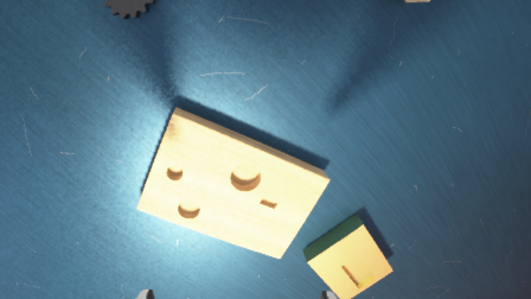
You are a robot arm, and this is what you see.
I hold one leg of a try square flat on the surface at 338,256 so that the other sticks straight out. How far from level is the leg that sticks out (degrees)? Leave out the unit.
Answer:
89
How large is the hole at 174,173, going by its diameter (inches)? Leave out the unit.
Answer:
0.4
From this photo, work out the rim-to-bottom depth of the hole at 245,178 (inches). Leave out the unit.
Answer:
0.4
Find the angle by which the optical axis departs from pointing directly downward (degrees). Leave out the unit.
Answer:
22
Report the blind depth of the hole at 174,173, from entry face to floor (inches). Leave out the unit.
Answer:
0.3
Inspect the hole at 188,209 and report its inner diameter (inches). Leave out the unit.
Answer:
0.6
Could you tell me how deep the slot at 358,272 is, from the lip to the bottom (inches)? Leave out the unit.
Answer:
0.2
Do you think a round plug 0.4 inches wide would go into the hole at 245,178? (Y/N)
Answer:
Y
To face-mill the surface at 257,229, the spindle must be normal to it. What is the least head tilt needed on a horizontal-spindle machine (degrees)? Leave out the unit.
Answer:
90
